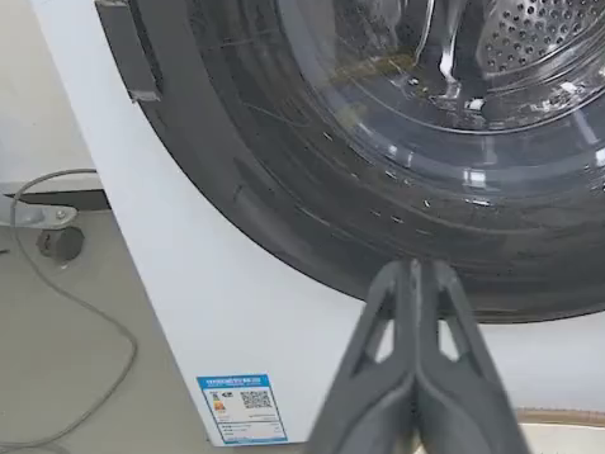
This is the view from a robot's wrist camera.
<question>i need the depth for point (374, 104)
(Unit: m) Just the number.</question>
<answer>0.461</answer>
<question>Measure the straight-line distance from point (136, 146) to point (581, 152). (Unit: m) Just the number.</question>
<answer>0.325</answer>
<question>For this image, determine the depth of point (216, 195). (Unit: m) Just the number.</question>
<answer>0.452</answer>
<question>In this image, which is closer: point (121, 311) or point (242, 379)?</question>
<answer>point (242, 379)</answer>
<question>Is point (136, 146) less than 0.3 metres from the camera?</question>
<answer>no</answer>
<question>Given 0.25 metres, is point (581, 152) nearer the camera than that?</question>
<answer>no</answer>
<question>How far does point (220, 254) lie from the point of view of this shot in m? Just the number.</question>
<answer>0.522</answer>
